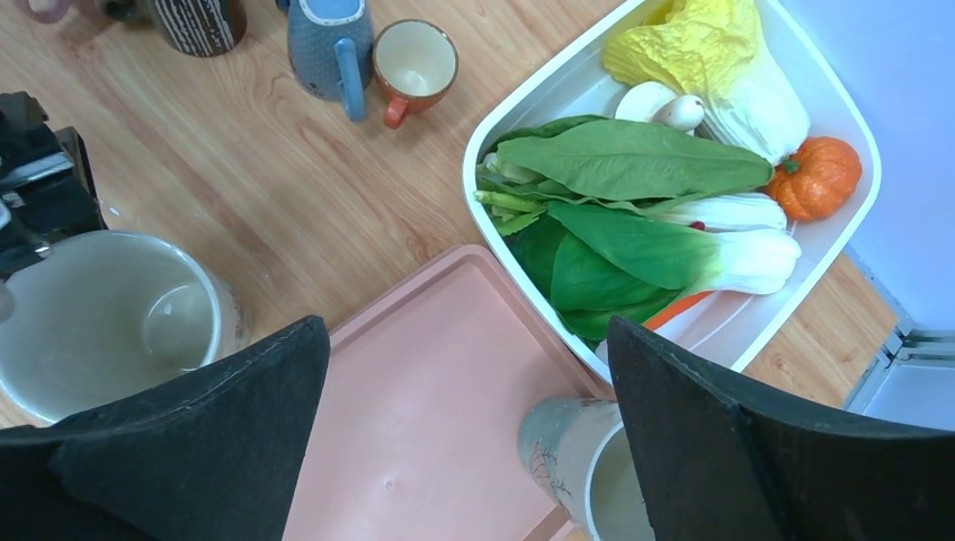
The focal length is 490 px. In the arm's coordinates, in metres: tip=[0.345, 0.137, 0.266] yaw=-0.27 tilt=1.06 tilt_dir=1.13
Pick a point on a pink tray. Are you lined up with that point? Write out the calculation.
Pink tray: at (448, 357)
Going straight down, the gripper lands at: (380, 336)
Offset right in the image ≈ 0.053 m
Offset up in the image ≈ -0.016 m
Image right, in the arm's axes = (cos(yaw), sin(yaw)) = (cos(-0.27), sin(-0.27)) = (0.964, -0.267)
Image up, in the arm's axes = (-sin(yaw), cos(yaw)) = (0.267, 0.964)
Move = offset right · image right + offset up · image up = 0.053 · (0.964, -0.267) + (-0.016) · (0.267, 0.964) = (0.047, -0.030) m
New position = tip + move = (0.345, 0.137) + (0.047, -0.030) = (0.392, 0.107) m
Length of the move = √(0.047² + (-0.030)²) = 0.056 m
Lined up (within 0.02 m)? 0.056 ≥ 0.02, so no
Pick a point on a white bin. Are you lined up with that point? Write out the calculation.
White bin: at (731, 324)
Going straight down, the gripper lands at: (380, 336)
Offset right in the image ≈ 0.297 m
Offset up in the image ≈ 0.011 m
Image right, in the arm's axes = (cos(yaw), sin(yaw)) = (cos(-0.27), sin(-0.27)) = (0.964, -0.267)
Image up, in the arm's axes = (-sin(yaw), cos(yaw)) = (0.267, 0.964)
Move = offset right · image right + offset up · image up = 0.297 · (0.964, -0.267) + 0.011 · (0.267, 0.964) = (0.289, -0.069) m
New position = tip + move = (0.345, 0.137) + (0.289, -0.069) = (0.634, 0.068) m
Length of the move = √(0.289² + (-0.069)²) = 0.297 m
Lined up (within 0.02 m)? 0.297 ≥ 0.02, so no
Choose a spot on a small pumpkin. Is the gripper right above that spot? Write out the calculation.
Small pumpkin: at (813, 183)
Going straight down, the gripper lands at: (380, 336)
Offset right in the image ≈ 0.370 m
Offset up in the image ≈ 0.134 m
Image right, in the arm's axes = (cos(yaw), sin(yaw)) = (cos(-0.27), sin(-0.27)) = (0.964, -0.267)
Image up, in the arm's axes = (-sin(yaw), cos(yaw)) = (0.267, 0.964)
Move = offset right · image right + offset up · image up = 0.370 · (0.964, -0.267) + 0.134 · (0.267, 0.964) = (0.392, 0.030) m
New position = tip + move = (0.345, 0.137) + (0.392, 0.030) = (0.737, 0.167) m
Length of the move = √(0.392² + 0.030²) = 0.393 m
Lined up (within 0.02 m)? 0.393 ≥ 0.02, so no
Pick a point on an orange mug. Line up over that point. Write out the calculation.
Orange mug: at (416, 53)
Going straight down, the gripper lands at: (380, 336)
Offset right in the image ≈ 0.016 m
Offset up in the image ≈ 0.213 m
Image right, in the arm's axes = (cos(yaw), sin(yaw)) = (cos(-0.27), sin(-0.27)) = (0.964, -0.267)
Image up, in the arm's axes = (-sin(yaw), cos(yaw)) = (0.267, 0.964)
Move = offset right · image right + offset up · image up = 0.016 · (0.964, -0.267) + 0.213 · (0.267, 0.964) = (0.072, 0.201) m
New position = tip + move = (0.345, 0.137) + (0.072, 0.201) = (0.417, 0.338) m
Length of the move = √(0.072² + 0.201²) = 0.214 m
Lined up already (within 0.02 m)? 0.214 ≥ 0.02, so no
